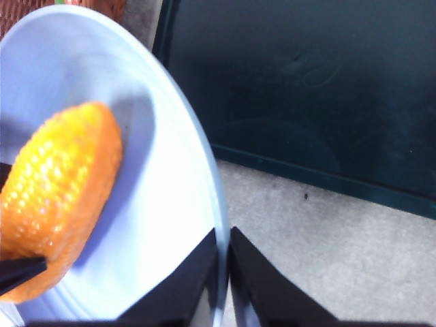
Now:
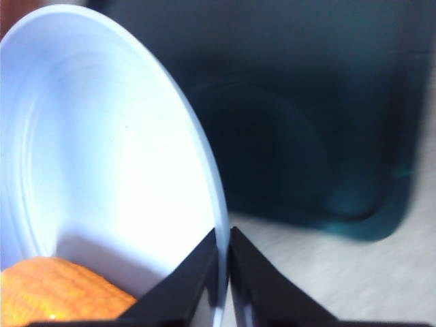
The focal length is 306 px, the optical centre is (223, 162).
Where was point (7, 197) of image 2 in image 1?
hidden
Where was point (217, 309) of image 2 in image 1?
moved
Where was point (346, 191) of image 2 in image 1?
out of view
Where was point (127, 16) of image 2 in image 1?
out of view
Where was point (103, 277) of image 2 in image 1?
hidden
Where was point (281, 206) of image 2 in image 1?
[378, 185]
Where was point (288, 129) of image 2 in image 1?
[397, 112]
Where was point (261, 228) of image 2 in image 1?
[351, 205]
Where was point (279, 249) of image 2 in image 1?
[368, 227]
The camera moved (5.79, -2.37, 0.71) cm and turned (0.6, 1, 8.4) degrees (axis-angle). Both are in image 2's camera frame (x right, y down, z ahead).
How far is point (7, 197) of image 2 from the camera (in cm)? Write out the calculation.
In image 1: hidden, so can't triangulate
Depth by eye ≈ 20.3 cm
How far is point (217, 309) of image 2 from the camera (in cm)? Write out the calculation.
In image 1: it moved, so can't triangulate
Depth by eye ≈ 10.1 cm
